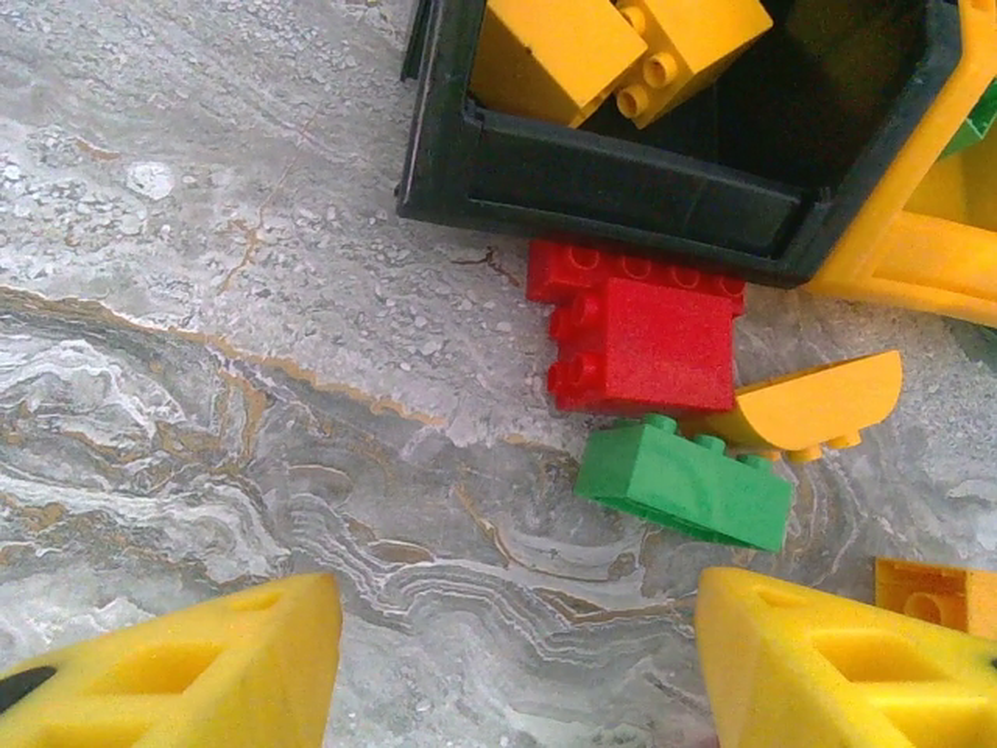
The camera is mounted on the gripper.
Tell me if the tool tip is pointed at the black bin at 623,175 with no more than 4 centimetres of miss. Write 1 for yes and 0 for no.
0
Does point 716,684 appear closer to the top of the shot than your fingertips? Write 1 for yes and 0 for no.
0
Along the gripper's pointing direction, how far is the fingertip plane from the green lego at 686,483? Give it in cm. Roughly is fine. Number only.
6
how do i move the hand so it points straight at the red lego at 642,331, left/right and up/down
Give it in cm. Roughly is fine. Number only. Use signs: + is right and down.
(3, -1)
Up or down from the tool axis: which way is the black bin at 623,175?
up
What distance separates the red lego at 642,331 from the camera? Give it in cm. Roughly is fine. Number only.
16
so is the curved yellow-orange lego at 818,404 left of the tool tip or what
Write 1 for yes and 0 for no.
0
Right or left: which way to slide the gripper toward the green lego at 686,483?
right
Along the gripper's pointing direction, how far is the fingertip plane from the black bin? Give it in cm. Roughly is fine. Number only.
9
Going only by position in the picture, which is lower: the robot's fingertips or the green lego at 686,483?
the robot's fingertips
